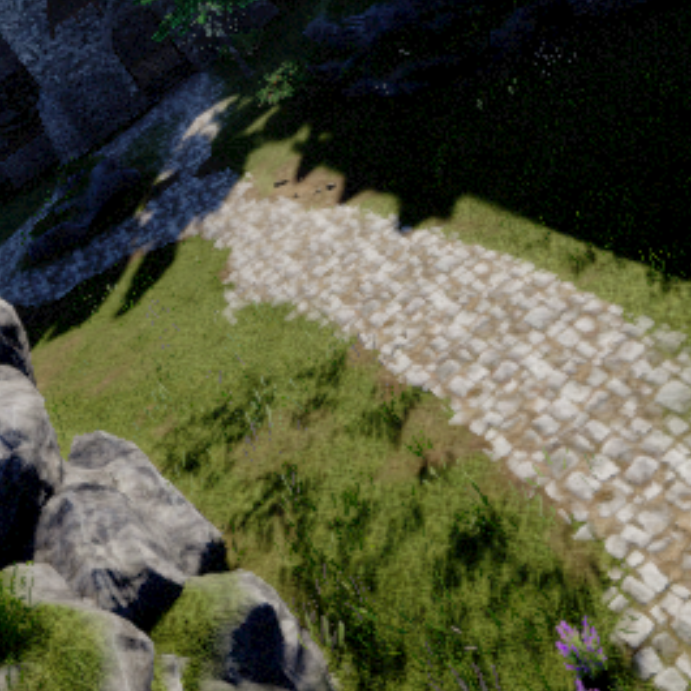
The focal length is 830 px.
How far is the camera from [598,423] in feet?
38.3

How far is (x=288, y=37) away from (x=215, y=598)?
27.8 m

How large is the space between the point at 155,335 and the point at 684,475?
1220 cm

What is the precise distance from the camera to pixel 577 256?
47.2 ft

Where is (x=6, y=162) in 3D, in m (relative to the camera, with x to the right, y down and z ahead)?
(-15.77, -8.45, 36.92)

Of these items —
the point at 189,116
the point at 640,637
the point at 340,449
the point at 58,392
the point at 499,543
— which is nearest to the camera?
the point at 640,637

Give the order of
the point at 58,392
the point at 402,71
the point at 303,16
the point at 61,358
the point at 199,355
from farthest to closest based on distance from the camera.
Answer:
1. the point at 303,16
2. the point at 402,71
3. the point at 61,358
4. the point at 58,392
5. the point at 199,355

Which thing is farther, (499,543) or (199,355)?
(199,355)

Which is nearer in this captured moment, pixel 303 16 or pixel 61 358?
pixel 61 358

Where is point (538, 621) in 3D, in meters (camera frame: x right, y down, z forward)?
(2.06, 2.85, 10.21)

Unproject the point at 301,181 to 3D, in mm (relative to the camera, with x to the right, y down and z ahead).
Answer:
(-1232, -4542, 22320)

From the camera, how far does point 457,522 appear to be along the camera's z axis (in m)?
11.6

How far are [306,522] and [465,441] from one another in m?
2.51

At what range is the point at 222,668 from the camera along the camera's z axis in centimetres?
975

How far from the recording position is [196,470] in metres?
14.4

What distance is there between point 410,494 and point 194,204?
1475 cm

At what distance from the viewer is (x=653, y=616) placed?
9.65 metres

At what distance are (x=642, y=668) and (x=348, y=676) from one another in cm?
330

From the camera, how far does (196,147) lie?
28112mm

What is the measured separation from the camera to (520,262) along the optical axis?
15.0 m

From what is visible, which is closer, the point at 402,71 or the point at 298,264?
the point at 298,264

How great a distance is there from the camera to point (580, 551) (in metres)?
10.6

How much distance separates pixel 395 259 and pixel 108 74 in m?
24.9
